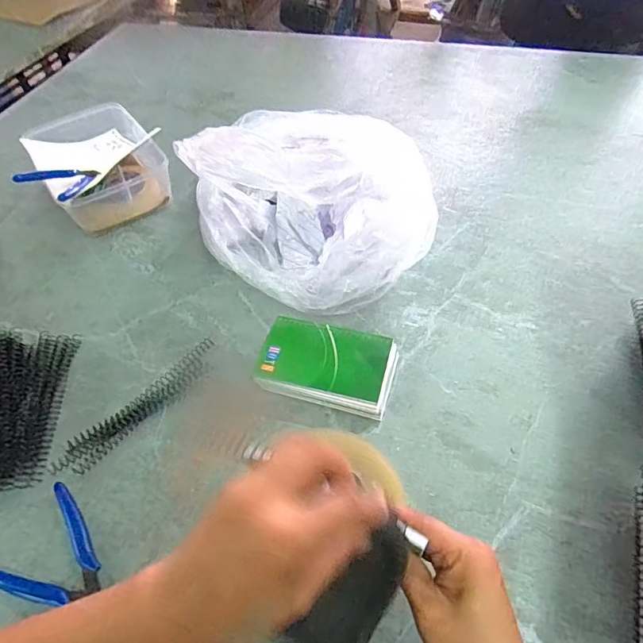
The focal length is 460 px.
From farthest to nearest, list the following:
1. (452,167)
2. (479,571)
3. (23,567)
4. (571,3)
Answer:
(571,3) → (452,167) → (23,567) → (479,571)

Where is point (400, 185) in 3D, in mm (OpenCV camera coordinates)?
(82, -141, 477)

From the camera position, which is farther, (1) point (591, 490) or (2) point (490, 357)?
(2) point (490, 357)

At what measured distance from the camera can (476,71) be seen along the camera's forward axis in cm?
93.3

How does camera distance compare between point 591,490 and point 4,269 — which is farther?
point 4,269

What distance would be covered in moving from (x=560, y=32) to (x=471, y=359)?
1.55m

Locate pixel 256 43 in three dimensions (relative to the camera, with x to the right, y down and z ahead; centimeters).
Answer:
(-14.9, -64.2, 106.4)

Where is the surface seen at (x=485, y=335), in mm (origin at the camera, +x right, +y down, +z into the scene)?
(183, 16, 515)

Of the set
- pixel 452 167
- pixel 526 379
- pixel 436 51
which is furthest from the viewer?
pixel 436 51

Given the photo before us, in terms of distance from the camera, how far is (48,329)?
55.2 cm

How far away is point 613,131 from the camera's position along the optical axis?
770 mm

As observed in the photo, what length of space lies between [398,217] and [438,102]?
49.5cm

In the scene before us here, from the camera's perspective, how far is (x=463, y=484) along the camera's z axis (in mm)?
414

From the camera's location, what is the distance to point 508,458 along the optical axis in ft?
1.40

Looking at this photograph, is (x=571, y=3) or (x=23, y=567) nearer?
(x=23, y=567)

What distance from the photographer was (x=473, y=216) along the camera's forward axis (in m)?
0.64

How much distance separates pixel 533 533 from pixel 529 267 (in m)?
0.32

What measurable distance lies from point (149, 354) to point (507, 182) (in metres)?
0.56

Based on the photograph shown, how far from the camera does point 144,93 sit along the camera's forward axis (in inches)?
40.98

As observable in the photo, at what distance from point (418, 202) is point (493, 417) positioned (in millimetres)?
230

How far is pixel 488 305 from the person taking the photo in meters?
0.54

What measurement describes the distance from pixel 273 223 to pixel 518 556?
0.45m

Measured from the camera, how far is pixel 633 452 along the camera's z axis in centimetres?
42.1
